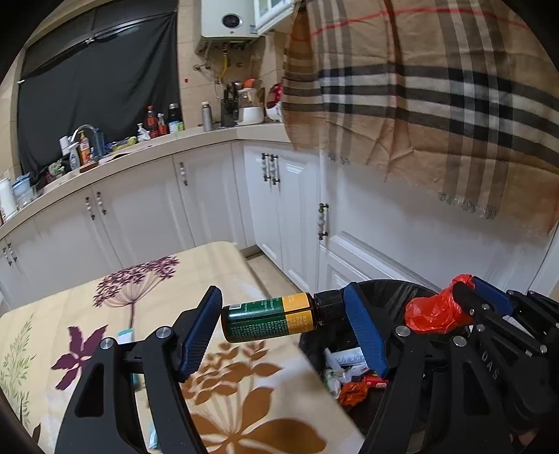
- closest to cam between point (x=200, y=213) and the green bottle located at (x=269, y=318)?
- It looks like the green bottle located at (x=269, y=318) is nearer.
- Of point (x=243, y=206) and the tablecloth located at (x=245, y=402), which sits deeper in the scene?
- I'd go with point (x=243, y=206).
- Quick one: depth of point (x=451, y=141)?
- Roughly 21 centimetres from the viewpoint.
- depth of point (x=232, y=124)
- It's 120 centimetres away.
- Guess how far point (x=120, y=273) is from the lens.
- I'd estimate 29 centimetres.
